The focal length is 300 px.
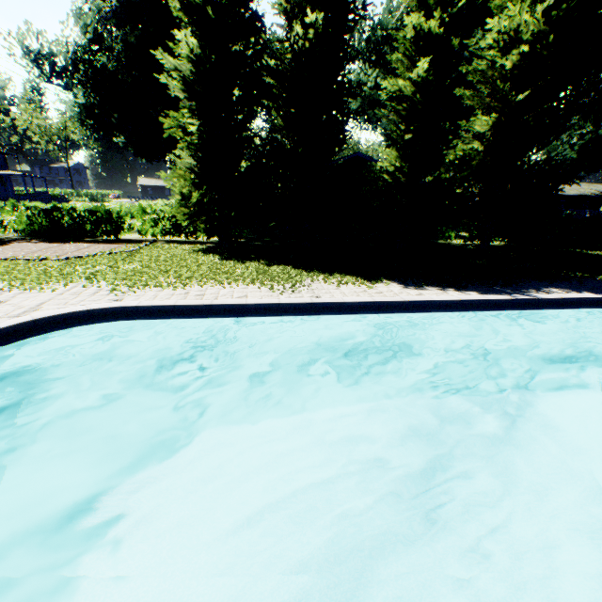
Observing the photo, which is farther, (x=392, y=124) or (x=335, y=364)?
(x=392, y=124)

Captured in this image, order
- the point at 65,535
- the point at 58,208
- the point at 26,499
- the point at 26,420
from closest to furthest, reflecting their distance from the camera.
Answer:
the point at 65,535 → the point at 26,499 → the point at 26,420 → the point at 58,208

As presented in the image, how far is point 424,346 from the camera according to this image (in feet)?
28.6

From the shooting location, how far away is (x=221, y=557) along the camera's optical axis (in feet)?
15.4

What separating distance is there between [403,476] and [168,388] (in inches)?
234

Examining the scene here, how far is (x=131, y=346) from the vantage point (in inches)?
290

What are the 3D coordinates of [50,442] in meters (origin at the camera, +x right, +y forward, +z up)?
(-5.70, 6.85, -3.22)

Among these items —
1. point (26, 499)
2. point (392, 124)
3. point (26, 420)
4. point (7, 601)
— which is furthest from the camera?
point (392, 124)

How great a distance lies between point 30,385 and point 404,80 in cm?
1781

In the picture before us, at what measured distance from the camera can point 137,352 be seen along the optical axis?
745 cm

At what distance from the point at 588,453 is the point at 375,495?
4753 millimetres

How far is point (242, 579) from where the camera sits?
173 inches

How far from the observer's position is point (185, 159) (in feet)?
44.3

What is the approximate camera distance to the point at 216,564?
15.1ft

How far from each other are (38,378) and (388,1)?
30177 mm

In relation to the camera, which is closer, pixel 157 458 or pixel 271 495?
pixel 271 495

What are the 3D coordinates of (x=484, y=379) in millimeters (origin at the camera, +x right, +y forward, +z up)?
(5451, 8922, -2328)

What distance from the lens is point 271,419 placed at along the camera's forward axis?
7.55 meters

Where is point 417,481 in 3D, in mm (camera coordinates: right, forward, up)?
(2254, 5840, -3495)

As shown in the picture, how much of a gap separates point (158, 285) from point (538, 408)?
34.9ft

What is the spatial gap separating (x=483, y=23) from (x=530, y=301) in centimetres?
2196

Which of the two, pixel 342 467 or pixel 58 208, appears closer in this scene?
pixel 342 467

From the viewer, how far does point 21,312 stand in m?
6.47
